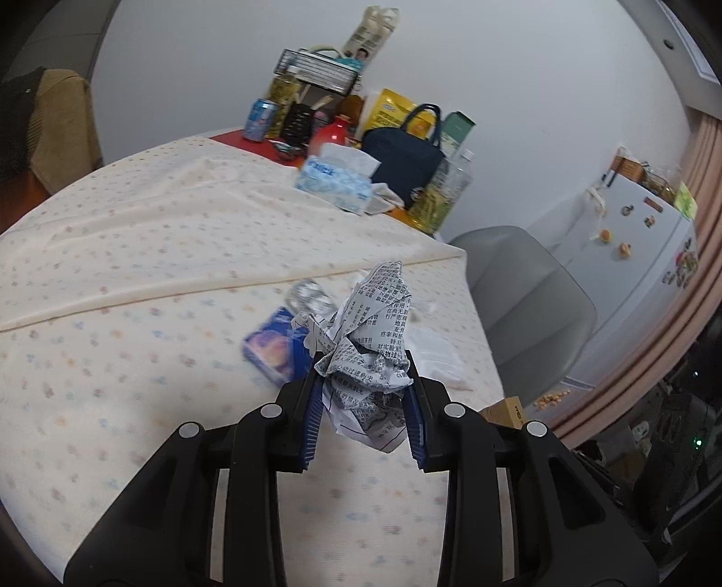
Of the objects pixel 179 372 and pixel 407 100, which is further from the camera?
pixel 407 100

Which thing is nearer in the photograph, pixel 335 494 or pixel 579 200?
pixel 335 494

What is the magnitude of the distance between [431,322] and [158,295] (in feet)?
1.076

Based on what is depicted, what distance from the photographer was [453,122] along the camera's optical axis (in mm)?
798

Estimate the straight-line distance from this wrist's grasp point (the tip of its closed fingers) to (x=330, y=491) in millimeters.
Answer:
109

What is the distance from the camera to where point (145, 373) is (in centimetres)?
14.6

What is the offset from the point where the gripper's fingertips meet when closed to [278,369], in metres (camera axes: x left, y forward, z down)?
(0.061, 0.063, 0.024)

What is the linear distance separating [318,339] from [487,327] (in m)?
0.689

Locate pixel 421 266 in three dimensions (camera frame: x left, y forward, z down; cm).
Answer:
(-11.1, 49.7, -4.2)

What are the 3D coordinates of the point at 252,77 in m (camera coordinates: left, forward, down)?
(0.405, 0.751, -0.789)

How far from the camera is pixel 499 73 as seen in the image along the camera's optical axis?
70.8 cm

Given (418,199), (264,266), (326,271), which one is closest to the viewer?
(264,266)

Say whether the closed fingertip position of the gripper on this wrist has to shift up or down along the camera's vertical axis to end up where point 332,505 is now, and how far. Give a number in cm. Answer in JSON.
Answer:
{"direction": "down", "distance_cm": 11.1}

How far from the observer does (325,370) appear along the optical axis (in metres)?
0.101

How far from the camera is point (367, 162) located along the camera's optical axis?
481mm

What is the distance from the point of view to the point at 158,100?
746mm

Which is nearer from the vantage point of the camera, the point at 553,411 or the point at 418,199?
the point at 418,199

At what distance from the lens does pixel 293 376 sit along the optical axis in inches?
7.70

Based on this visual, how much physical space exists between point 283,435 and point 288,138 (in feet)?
2.857

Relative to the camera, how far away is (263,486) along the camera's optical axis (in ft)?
0.153

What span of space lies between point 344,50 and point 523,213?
97.7 cm

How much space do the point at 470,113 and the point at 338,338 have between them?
42.22 inches

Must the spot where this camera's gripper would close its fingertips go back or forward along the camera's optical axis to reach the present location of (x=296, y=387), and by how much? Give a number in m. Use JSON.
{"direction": "back", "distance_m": 0.039}

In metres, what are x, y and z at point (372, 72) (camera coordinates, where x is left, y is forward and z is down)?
(-0.040, 0.758, -0.765)

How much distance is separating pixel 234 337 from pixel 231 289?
0.177ft

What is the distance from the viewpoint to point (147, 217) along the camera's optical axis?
0.779 feet

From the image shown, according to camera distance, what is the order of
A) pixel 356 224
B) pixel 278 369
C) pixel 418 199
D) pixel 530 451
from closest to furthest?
1. pixel 530 451
2. pixel 278 369
3. pixel 356 224
4. pixel 418 199
